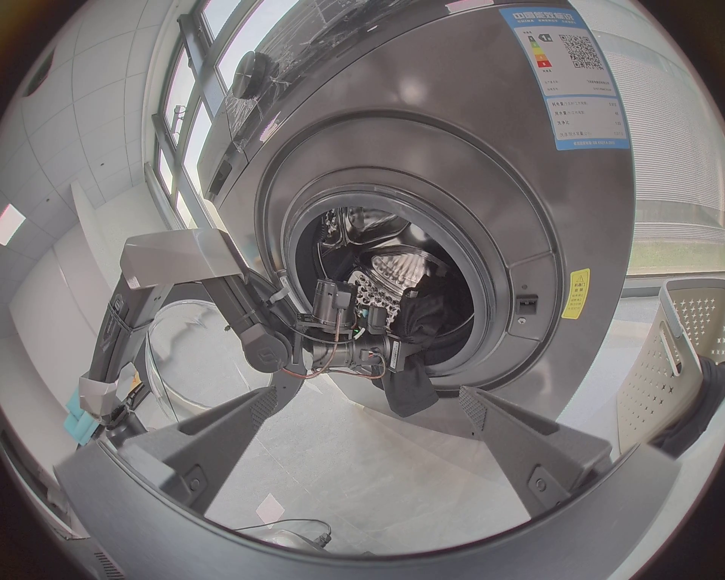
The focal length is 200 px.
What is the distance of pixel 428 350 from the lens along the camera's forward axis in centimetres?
34.2

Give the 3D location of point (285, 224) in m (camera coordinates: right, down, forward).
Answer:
(-0.116, -0.098, 0.272)

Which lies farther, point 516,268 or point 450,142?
point 516,268

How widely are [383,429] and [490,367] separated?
0.46m

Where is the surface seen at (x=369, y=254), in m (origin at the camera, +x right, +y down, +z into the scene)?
(0.021, -0.112, 0.621)

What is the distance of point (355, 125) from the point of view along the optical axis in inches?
5.50

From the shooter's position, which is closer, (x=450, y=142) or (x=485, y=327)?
(x=450, y=142)

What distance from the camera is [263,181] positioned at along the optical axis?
231mm

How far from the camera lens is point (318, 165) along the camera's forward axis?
0.19m

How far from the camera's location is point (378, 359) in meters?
0.28

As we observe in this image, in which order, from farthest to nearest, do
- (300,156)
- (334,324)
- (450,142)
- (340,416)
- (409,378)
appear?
(340,416) > (409,378) > (334,324) > (300,156) > (450,142)

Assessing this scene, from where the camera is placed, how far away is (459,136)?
110 millimetres

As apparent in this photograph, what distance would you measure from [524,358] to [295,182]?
35.6cm

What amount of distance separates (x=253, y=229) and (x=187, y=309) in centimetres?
20.6

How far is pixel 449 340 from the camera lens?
0.32 meters

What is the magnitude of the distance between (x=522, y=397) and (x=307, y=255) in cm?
42.3

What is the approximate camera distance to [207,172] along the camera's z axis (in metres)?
0.27

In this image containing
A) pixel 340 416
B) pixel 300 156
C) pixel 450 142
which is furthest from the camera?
pixel 340 416

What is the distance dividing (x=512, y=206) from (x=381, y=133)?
121 millimetres

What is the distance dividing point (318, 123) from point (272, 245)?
0.22m

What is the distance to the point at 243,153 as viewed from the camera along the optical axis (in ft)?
0.68

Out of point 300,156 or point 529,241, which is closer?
point 529,241

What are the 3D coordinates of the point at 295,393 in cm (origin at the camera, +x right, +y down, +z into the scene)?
(-16.8, 25.8, 43.9)
